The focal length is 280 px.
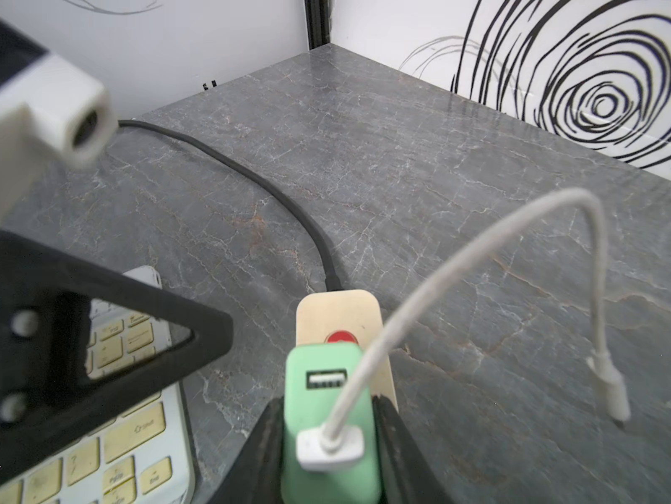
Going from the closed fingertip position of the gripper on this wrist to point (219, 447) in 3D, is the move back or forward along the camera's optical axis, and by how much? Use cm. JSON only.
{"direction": "forward", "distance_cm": 4.7}

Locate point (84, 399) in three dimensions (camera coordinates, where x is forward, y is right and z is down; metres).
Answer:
(0.085, -0.078, 0.043)

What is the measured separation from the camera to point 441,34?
37.1 centimetres

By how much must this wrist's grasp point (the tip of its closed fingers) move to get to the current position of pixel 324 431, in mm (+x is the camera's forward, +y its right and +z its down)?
(-25, -1, -8)

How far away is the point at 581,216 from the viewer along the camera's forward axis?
0.726 ft

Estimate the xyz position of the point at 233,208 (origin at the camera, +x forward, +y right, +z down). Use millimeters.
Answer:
(245, -90, -35)

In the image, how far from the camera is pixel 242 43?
448 millimetres

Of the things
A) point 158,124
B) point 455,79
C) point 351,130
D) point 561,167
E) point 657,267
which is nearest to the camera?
point 657,267

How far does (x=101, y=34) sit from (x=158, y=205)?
0.888 ft

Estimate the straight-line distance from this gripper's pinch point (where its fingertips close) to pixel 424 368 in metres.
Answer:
0.084

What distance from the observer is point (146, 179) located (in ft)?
0.905

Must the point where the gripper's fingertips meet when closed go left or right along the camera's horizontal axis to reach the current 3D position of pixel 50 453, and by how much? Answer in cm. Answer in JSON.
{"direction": "left", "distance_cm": 8.0}

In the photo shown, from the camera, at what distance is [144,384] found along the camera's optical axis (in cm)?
9.7

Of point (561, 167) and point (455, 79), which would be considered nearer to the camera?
point (561, 167)

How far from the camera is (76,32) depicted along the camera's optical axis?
331 mm

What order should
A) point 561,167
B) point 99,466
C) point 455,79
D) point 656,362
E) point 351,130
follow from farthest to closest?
point 455,79, point 351,130, point 561,167, point 656,362, point 99,466

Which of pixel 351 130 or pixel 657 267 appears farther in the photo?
pixel 351 130

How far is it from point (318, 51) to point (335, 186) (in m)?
0.311

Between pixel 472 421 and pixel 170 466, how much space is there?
15.2 cm

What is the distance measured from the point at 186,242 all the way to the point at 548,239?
0.277 m

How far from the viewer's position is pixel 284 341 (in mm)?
173

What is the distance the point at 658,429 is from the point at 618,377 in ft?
0.075

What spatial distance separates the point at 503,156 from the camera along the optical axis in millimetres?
270

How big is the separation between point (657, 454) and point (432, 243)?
0.144 metres

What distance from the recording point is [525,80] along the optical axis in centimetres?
32.3

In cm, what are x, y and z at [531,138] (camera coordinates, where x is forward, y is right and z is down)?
(28.4, 19.5, -10.5)

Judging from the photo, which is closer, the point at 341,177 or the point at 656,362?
the point at 656,362
